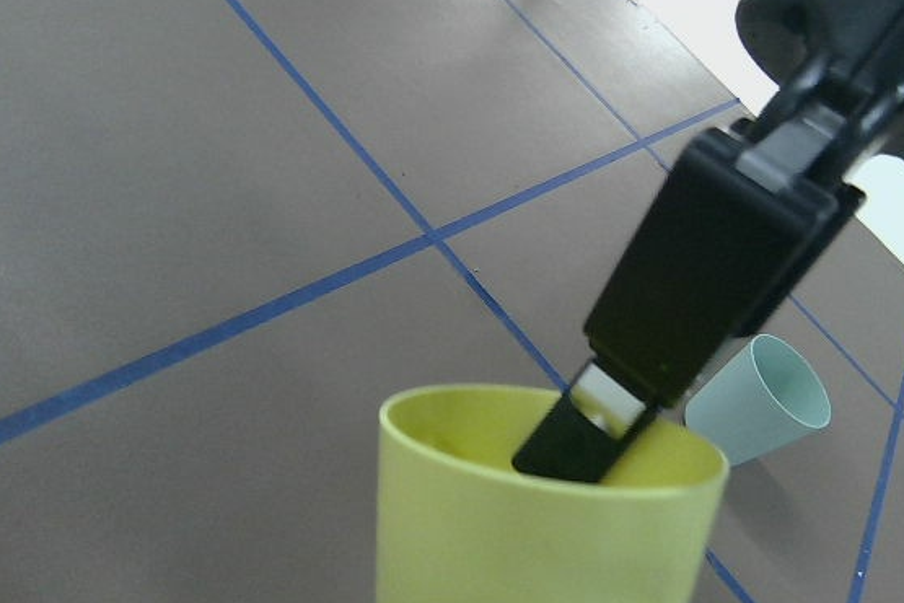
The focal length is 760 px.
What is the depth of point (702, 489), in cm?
17.6
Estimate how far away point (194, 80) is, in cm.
51.0
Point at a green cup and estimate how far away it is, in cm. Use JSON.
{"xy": [491, 550], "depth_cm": 15.3}
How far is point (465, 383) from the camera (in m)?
0.476
